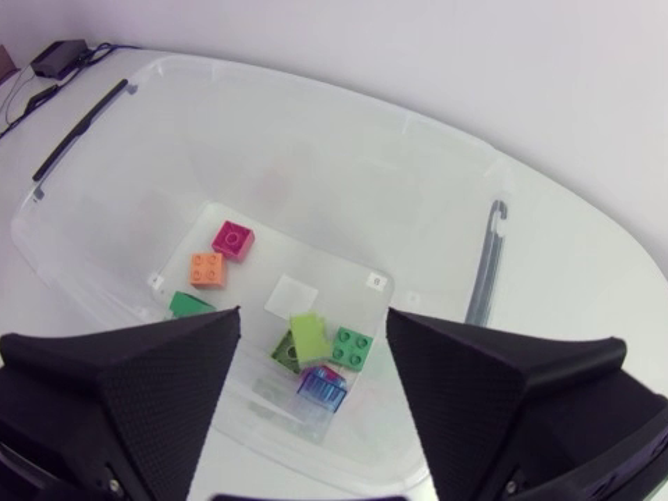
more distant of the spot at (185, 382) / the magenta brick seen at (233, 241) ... magenta brick seen at (233, 241)
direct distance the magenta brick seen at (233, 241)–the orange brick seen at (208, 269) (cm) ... 4.1
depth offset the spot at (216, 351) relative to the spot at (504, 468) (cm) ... 3.7
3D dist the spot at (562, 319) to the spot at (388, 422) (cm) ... 24.0
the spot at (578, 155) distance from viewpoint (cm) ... 34.6
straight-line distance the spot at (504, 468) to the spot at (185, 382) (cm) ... 7.5
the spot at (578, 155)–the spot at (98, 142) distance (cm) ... 56.3
